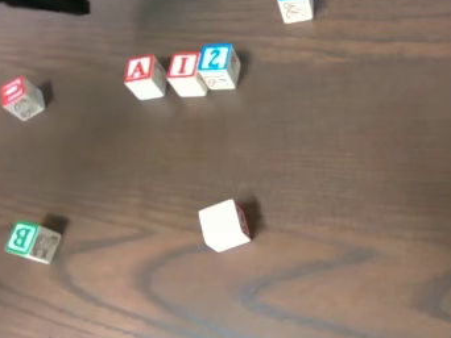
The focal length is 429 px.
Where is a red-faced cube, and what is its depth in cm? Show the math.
Position in the image: (20, 96)
Edges: (10, 114), (32, 84)
Span in pixels = sqrt((32 - 10)^2 + (114 - 84)^2) = 37 px
Real span: about 4.0 cm
Distance = focal length * real span / span in pixels = 429 * 4.0 / 37 = 46.4 cm
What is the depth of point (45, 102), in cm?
48.3
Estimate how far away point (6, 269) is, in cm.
42.0
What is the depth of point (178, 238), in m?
0.38
